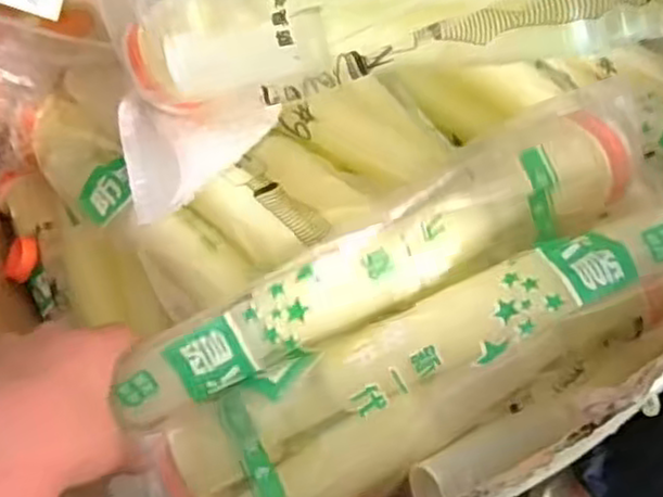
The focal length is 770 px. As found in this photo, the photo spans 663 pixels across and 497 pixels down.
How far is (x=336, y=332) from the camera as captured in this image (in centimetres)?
41.8

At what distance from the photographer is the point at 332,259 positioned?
410 mm

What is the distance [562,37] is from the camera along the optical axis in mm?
380

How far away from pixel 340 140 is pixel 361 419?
21.0 cm

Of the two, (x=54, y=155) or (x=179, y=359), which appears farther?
(x=54, y=155)

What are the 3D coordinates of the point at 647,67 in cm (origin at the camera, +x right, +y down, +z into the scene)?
(24.6, -14.1, 59.2)

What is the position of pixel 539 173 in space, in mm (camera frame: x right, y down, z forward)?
(119, -43, 435)

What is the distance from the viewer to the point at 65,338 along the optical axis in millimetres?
338

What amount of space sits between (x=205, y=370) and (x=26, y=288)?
0.280 metres

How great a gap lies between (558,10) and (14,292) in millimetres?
467

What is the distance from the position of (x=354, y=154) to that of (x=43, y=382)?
28.2cm

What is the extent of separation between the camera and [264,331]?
0.410 m

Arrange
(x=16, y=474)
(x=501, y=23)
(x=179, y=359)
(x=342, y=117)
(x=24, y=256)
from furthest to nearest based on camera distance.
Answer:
1. (x=24, y=256)
2. (x=342, y=117)
3. (x=179, y=359)
4. (x=501, y=23)
5. (x=16, y=474)

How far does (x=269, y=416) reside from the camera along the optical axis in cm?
42.0

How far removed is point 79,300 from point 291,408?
23.4cm

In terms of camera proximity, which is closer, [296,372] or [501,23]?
[501,23]

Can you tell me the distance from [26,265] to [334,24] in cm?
34.5

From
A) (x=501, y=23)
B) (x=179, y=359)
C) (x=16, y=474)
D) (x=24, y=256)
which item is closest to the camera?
(x=16, y=474)

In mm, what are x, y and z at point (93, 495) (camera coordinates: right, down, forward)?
(-109, 113, 355)

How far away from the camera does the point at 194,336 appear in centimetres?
40.7

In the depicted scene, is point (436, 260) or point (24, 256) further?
point (24, 256)

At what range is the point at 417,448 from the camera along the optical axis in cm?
40.6

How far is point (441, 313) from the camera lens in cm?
41.1
